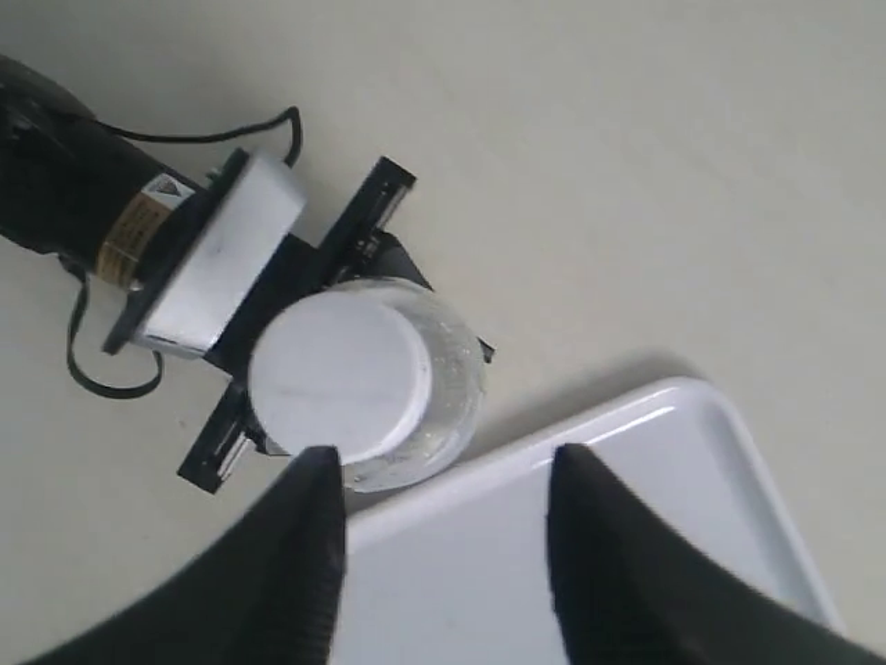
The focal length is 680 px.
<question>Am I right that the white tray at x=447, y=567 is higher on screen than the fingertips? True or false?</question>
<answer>False.</answer>
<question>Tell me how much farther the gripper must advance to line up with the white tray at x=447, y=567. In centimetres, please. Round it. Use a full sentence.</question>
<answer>To be level with the white tray at x=447, y=567, the gripper must still advance 19 cm.</answer>
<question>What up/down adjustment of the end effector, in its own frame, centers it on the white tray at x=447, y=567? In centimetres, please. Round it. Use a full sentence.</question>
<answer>The up/down move of the end effector in its own frame that lines it up with the white tray at x=447, y=567 is 18 cm down.</answer>
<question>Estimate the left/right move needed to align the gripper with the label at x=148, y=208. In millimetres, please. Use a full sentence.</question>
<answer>Laterally, the label at x=148, y=208 lies away from the gripper tips by 116 mm to the left.</answer>
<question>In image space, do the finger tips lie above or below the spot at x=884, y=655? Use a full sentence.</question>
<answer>In the photo, the finger tips are above the spot at x=884, y=655.</answer>
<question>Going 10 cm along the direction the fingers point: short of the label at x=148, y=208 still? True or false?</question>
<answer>true</answer>
